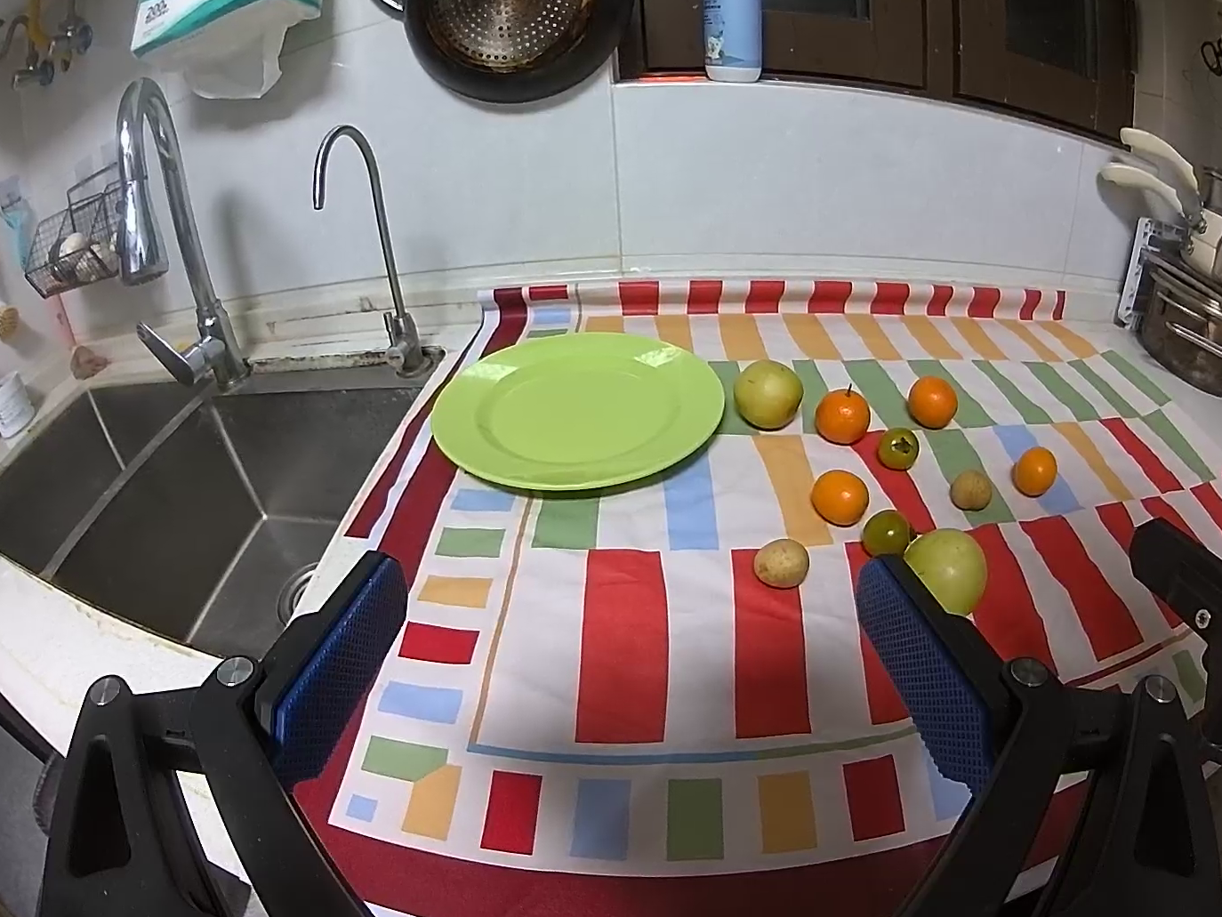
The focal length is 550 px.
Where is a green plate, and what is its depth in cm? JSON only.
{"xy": [566, 412], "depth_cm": 42.2}
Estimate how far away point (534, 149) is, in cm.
51.6
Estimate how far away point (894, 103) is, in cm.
47.0
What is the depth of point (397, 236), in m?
0.56
